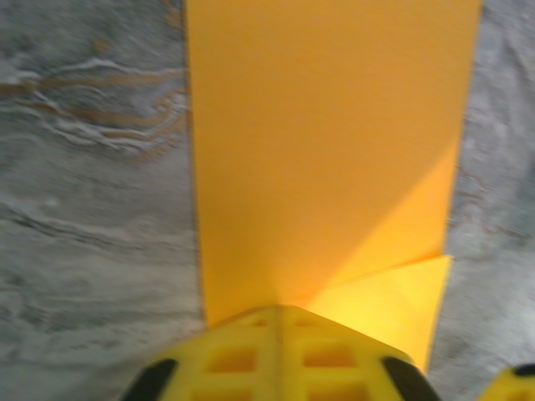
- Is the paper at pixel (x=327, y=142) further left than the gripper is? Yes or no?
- no
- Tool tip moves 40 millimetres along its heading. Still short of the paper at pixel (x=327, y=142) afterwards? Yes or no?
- no
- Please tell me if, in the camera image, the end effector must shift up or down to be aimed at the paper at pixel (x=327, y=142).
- up
